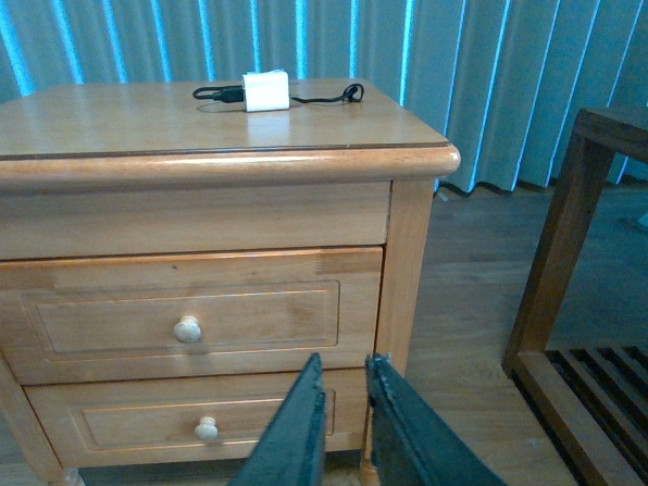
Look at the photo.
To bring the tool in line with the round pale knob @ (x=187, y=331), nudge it left.
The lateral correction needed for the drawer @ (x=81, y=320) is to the left.
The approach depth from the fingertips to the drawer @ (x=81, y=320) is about 252 millimeters.
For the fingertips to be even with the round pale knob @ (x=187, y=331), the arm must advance 240 millimeters.
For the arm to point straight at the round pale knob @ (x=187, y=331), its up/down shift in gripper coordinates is 182 millimeters down.
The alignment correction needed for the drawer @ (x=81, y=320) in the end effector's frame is 218 millimeters left and 180 millimeters down.
